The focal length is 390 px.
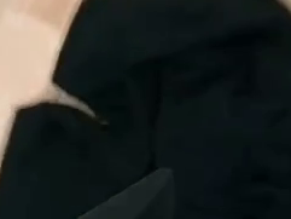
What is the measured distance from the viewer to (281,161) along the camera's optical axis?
0.796 ft

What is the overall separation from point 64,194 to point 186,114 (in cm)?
9.4

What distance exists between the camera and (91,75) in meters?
0.27

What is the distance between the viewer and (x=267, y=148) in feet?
0.80

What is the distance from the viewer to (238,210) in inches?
9.77

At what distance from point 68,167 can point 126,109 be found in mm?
53

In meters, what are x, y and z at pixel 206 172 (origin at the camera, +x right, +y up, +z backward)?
(0.040, -0.040, -0.247)

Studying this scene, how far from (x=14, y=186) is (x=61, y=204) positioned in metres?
0.03

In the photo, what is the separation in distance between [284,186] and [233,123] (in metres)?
0.05

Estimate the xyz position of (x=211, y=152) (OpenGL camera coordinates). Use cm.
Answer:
(4.3, -2.8, -24.8)

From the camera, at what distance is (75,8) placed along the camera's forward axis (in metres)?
0.30

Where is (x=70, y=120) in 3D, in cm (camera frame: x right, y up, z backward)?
(-4.7, -0.8, -27.2)

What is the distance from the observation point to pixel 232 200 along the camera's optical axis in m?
0.25

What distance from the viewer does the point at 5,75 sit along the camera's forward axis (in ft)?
0.98

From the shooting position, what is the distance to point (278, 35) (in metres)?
0.26

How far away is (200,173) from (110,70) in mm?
89

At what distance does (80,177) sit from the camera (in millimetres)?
265

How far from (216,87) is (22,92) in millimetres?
138
